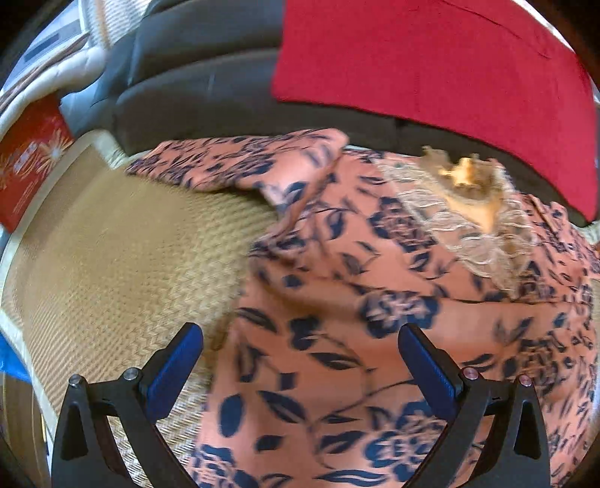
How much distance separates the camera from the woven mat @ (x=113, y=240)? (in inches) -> Roughly 8.7 inches.
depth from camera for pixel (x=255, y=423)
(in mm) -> Roughly 116 millimeters.
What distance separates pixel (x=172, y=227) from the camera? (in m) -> Roughly 0.209 meters.
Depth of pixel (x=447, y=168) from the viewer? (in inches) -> Roughly 10.6 inches.
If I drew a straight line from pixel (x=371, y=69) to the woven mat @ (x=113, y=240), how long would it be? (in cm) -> Roughly 44.6 centimeters.
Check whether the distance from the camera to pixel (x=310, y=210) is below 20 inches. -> Yes.
